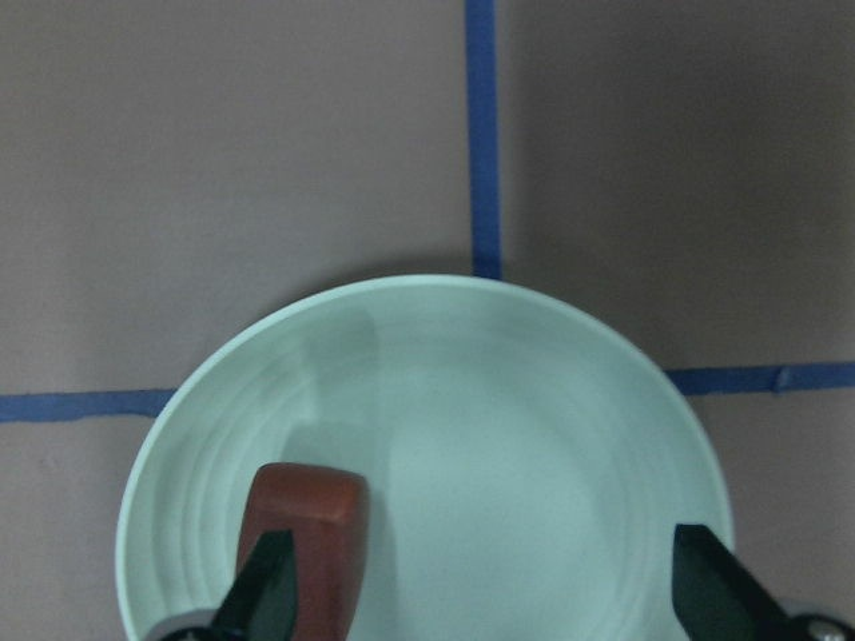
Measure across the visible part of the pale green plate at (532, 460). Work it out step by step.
Real span: about 17.9 cm
Opposite edges: (138, 458), (714, 458)
Apparent span = 714 - 138 = 576 px
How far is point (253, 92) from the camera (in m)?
0.199
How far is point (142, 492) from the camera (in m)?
0.191
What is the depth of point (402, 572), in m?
0.222
